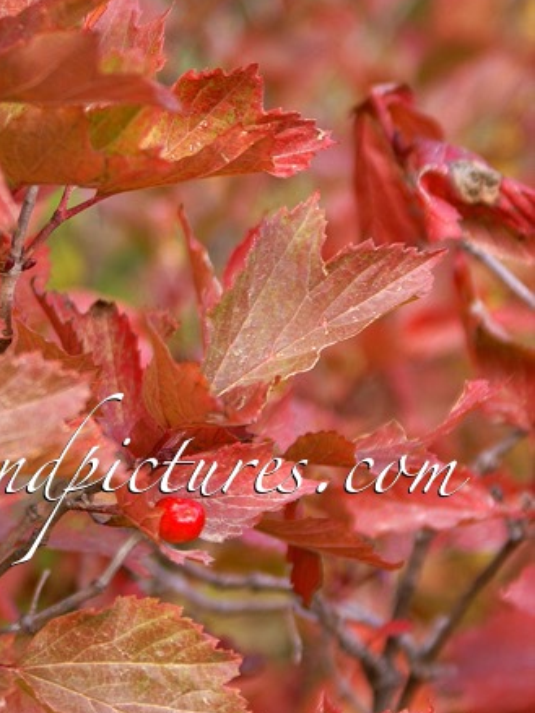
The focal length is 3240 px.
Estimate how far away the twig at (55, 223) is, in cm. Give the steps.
Opposite edges: (23, 252), (99, 194)
Actual size ≈ 2.3 cm
Apparent size = √((99 − 23)² + (252 − 194)²) = 96 px
Distance from the camera = focal length × actual size ÷ apparent size = 3240 × 2.3 ÷ 96 = 77.6 cm
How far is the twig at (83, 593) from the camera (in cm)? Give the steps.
Opposite edges: (13, 633), (141, 536)
Actual size ≈ 4.0 cm
Apparent size = √((141 − 13)² + (633 − 536)²) = 161 px
Distance from the camera = focal length × actual size ÷ apparent size = 3240 × 4.0 ÷ 161 = 80.5 cm
